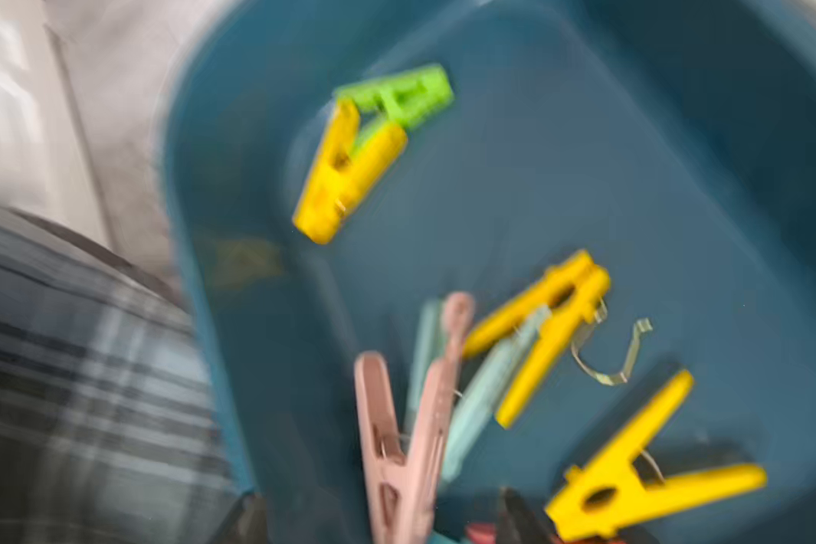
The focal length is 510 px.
If the robot pushed the pink clothespin near (400, 472) sideways toward the yellow clothespin near (604, 500), would it push to the right or left, as seen by the camera?
Answer: Right.
In a horizontally flipped copy of this image, which side of the pink clothespin near (400, 472) would the yellow clothespin near (604, 500) be on, right or left?
Answer: Left.
